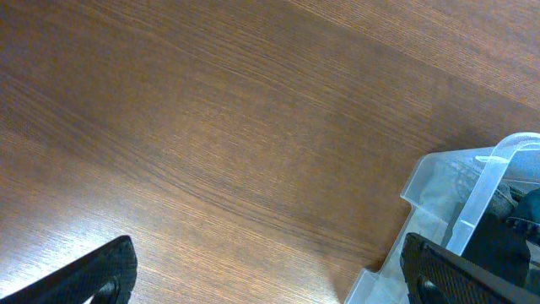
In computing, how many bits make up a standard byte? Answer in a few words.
Eight bits

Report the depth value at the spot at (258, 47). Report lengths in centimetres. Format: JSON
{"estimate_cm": 34.1}

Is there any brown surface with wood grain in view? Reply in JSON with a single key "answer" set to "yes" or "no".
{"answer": "yes"}

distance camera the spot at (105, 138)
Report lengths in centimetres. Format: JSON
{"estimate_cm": 33.9}

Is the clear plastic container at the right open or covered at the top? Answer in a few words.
Open at the top

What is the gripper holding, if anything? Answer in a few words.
Nothing

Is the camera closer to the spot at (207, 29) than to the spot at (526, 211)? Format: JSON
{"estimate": false}

